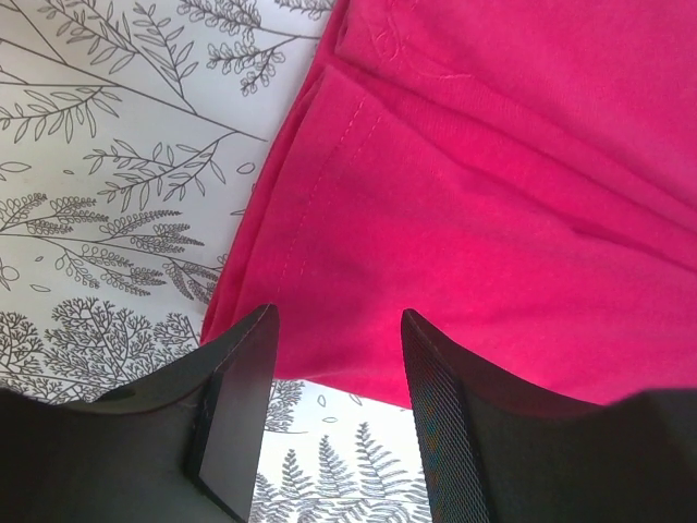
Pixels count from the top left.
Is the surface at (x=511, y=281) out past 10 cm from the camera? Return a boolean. True
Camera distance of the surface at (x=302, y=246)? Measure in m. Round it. 0.16
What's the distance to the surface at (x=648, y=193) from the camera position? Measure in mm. 170
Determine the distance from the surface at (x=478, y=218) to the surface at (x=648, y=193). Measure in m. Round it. 0.07
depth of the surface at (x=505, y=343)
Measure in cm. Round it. 19
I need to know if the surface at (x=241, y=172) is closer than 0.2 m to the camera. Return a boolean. True
